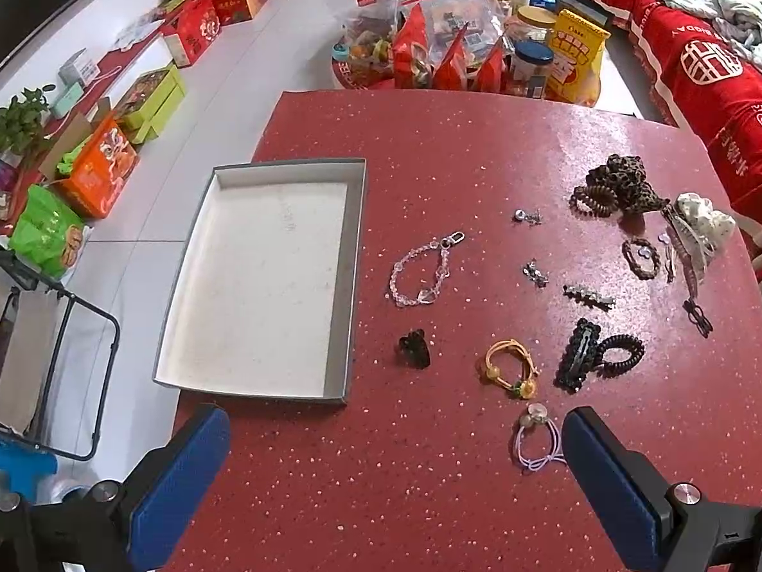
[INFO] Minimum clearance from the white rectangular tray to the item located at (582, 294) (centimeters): 23.0
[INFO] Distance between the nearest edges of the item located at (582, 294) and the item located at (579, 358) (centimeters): 2.3
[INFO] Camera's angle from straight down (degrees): 28
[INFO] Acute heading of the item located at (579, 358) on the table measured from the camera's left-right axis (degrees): 60
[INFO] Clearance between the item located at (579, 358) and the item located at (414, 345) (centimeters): 12.8
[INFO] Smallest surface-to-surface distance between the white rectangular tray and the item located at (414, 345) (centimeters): 5.1
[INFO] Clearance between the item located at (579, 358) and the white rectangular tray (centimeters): 20.7
